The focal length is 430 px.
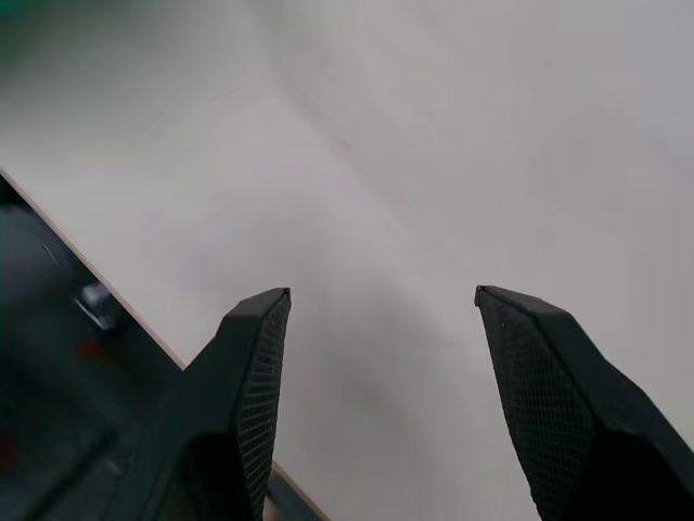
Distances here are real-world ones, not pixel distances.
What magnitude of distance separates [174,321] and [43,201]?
0.208 ft

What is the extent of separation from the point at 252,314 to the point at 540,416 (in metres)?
0.052

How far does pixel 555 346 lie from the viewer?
67 mm

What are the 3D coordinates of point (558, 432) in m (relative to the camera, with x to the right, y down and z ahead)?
(0.033, 0.026, 0.065)

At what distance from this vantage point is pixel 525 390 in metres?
0.075

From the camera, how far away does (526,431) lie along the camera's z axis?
0.246 ft

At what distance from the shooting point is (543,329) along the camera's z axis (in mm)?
71

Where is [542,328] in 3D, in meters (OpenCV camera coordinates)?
(0.033, 0.011, 0.071)

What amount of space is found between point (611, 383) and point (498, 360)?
0.029 metres

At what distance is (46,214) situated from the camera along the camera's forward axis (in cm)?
15.3

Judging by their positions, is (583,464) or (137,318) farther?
(137,318)

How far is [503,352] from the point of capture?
86 millimetres

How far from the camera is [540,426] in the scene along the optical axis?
70 millimetres

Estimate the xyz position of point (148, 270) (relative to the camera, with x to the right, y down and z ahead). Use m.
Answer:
(-0.071, 0.004, 0.158)

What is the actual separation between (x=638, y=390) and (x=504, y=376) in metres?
0.027

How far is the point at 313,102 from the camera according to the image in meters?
0.189

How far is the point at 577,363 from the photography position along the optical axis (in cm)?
6.4

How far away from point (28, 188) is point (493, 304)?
160 mm

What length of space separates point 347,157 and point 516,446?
0.451 ft
